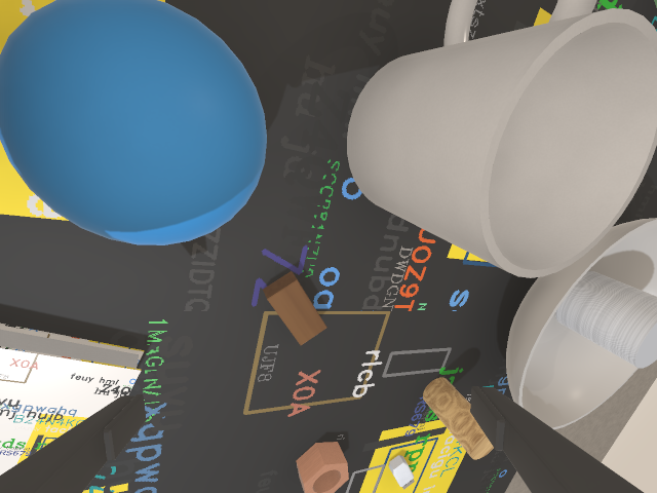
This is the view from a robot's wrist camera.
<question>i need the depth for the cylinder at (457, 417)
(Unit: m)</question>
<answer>Approx. 0.230 m.</answer>
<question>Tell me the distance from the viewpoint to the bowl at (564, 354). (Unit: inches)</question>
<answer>Approx. 12.1 in.</answer>
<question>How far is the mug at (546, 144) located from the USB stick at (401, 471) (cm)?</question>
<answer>Approx. 26.8 cm.</answer>
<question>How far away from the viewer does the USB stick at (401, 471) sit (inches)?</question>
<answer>Approx. 10.7 in.</answer>
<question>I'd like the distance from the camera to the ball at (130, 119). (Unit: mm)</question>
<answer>Approx. 67 mm.</answer>
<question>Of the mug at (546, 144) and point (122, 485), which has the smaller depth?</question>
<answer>The mug at (546, 144).</answer>
